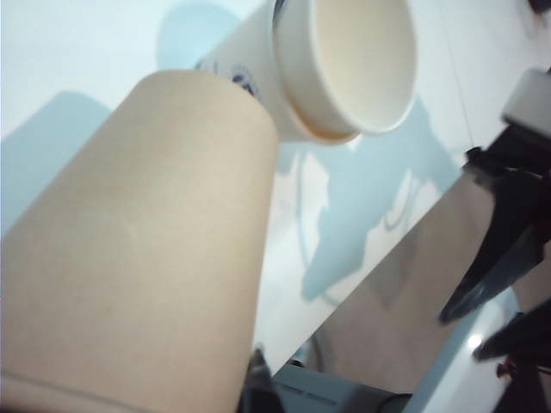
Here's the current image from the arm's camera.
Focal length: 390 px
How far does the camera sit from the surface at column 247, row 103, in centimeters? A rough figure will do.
12 cm, roughly.

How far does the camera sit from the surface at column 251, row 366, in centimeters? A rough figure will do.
9 cm, roughly.

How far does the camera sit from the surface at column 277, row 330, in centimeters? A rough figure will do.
27 cm, roughly.

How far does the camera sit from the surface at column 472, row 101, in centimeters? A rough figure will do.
48 cm, roughly.

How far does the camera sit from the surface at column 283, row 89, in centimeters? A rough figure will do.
16 cm, roughly.

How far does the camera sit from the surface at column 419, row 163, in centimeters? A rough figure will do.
40 cm, roughly.

